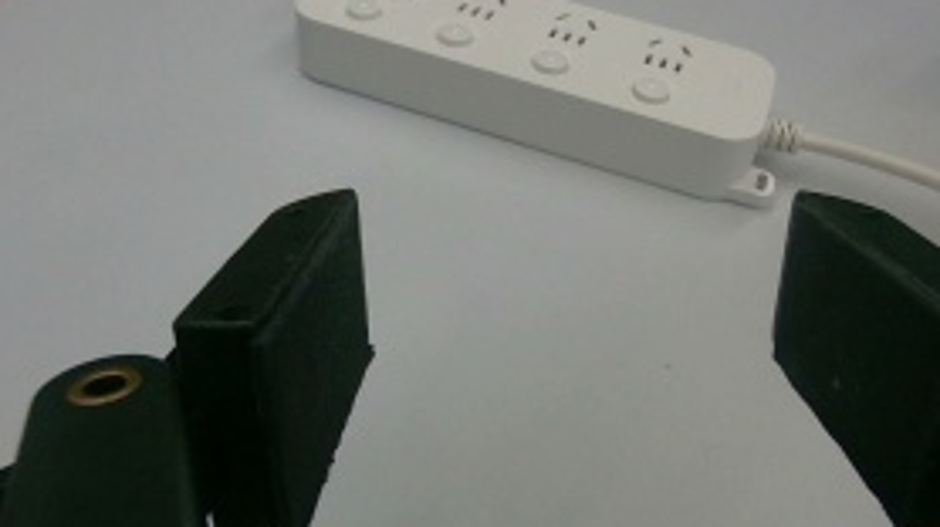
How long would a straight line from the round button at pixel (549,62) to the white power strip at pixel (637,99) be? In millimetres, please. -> The distance is about 39 mm.
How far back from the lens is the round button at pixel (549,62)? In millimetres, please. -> Its depth is about 297 mm.
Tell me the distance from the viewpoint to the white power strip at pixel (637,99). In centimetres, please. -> Approximately 28.9 cm.
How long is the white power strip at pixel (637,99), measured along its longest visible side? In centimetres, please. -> I make the white power strip at pixel (637,99) about 20.0 cm.
